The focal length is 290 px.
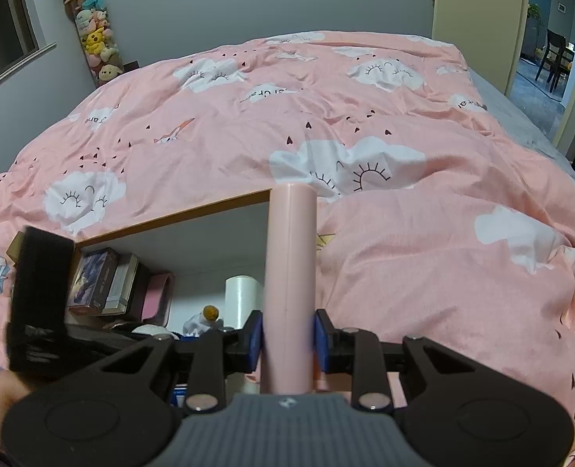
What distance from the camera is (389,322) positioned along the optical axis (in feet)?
0.740

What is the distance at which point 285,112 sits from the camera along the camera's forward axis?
56.9 cm

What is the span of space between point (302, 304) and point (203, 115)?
65.9 cm

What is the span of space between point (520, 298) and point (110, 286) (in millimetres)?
450

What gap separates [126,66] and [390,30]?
2032 millimetres

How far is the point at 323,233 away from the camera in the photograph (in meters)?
0.357

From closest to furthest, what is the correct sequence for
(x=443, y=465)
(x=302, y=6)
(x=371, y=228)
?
(x=443, y=465)
(x=371, y=228)
(x=302, y=6)

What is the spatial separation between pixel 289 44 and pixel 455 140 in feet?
2.939

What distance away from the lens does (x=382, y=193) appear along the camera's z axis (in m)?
0.354

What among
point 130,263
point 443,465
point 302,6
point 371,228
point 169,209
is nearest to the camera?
point 443,465

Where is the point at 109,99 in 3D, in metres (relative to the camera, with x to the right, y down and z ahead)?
(-0.589, -0.454, 0.783)

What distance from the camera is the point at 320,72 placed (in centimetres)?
79.9

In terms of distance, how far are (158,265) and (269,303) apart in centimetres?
30.5

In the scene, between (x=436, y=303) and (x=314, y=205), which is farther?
(x=436, y=303)

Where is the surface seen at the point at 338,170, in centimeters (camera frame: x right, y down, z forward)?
(7.9, -9.8, 45.1)

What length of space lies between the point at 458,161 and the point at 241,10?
1970 millimetres

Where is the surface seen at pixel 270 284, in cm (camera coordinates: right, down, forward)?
(-0.8, 2.2, 13.0)

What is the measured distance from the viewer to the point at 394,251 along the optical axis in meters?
0.285

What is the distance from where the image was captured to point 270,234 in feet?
0.459

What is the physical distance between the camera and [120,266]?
0.347 m

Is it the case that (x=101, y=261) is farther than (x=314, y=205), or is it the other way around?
(x=101, y=261)

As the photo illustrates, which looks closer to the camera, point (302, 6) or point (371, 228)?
point (371, 228)

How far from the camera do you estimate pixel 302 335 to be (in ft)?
0.395
